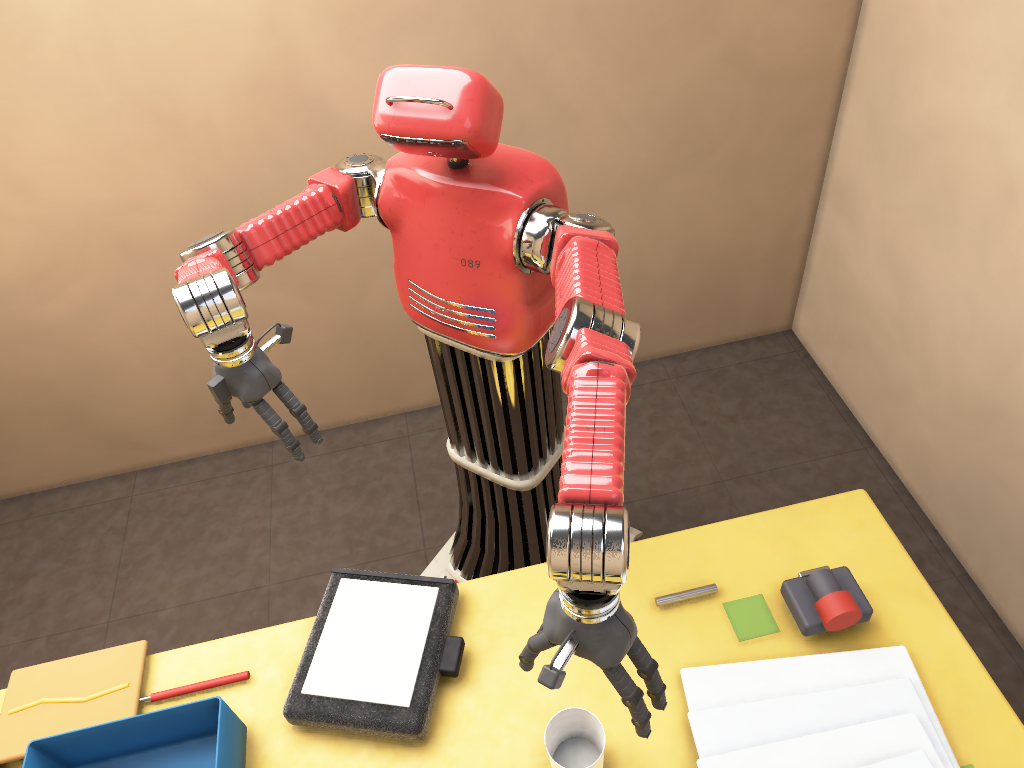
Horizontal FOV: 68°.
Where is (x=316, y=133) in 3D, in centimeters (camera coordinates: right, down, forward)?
(-53.2, -68.2, 208.5)

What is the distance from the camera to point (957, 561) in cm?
224.8

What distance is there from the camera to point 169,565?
2506 millimetres

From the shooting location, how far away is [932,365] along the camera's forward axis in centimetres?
217.8

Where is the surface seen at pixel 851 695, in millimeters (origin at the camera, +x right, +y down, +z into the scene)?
(571, 524, 1287)

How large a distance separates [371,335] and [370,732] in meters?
1.51

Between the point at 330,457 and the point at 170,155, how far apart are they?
3.820ft

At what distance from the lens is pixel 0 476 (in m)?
2.70

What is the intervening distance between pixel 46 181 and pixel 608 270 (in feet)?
5.57

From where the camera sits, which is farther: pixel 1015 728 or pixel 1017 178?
pixel 1017 178

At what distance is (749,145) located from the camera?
7.836 ft

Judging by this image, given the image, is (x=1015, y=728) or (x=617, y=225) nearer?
(x=1015, y=728)

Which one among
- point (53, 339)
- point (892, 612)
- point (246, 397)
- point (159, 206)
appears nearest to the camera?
point (246, 397)

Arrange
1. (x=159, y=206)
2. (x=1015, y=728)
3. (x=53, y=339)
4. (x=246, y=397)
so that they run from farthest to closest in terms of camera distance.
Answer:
(x=53, y=339) > (x=159, y=206) > (x=1015, y=728) > (x=246, y=397)

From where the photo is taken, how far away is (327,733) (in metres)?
1.36

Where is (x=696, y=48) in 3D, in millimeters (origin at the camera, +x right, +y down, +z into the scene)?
(515, -937, 2137)

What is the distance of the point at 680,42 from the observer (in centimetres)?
211.6

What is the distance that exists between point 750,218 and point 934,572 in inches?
48.81

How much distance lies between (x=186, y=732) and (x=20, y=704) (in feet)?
1.16

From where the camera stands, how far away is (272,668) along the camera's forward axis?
4.765 ft

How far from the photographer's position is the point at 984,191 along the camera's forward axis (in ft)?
6.03

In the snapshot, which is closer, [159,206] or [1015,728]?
[1015,728]

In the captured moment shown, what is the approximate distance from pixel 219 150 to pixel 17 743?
4.764 ft
